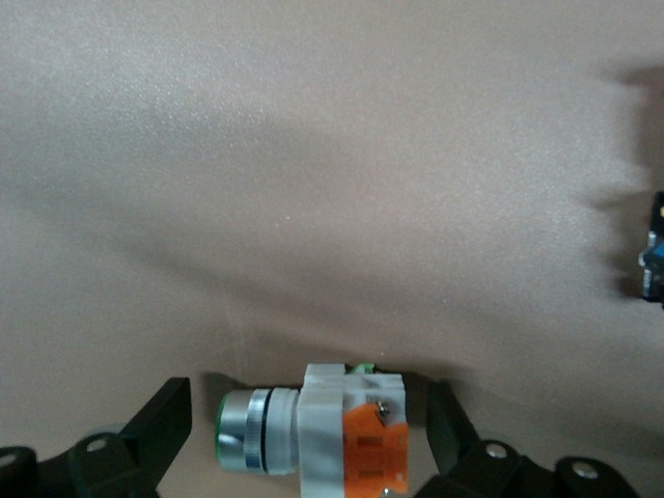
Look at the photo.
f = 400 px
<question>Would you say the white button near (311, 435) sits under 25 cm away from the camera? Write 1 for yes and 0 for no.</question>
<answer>1</answer>
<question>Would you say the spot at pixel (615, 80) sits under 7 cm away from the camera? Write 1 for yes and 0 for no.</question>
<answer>0</answer>
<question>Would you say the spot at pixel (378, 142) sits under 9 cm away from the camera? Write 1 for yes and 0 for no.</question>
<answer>0</answer>
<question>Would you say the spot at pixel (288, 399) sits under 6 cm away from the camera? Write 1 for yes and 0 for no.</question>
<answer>0</answer>
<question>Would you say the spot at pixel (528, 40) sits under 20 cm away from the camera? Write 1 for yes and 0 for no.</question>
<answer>1</answer>
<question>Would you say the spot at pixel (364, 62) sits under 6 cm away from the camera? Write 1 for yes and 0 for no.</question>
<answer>0</answer>
